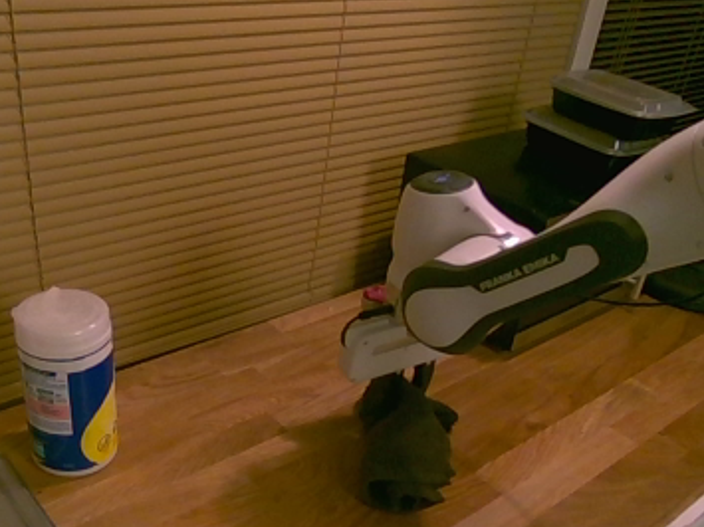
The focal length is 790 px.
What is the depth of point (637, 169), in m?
0.649
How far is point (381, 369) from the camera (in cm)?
96.4
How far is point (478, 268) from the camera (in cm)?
72.5
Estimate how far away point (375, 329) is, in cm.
92.4
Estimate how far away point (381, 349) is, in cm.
94.6
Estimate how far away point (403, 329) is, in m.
0.937
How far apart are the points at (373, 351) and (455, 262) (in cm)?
20.2
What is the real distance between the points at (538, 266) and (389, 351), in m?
0.291
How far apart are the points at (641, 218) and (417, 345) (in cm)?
36.8
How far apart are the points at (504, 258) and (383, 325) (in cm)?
24.4
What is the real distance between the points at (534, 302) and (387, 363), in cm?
28.3
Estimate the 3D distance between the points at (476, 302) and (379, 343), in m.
0.213
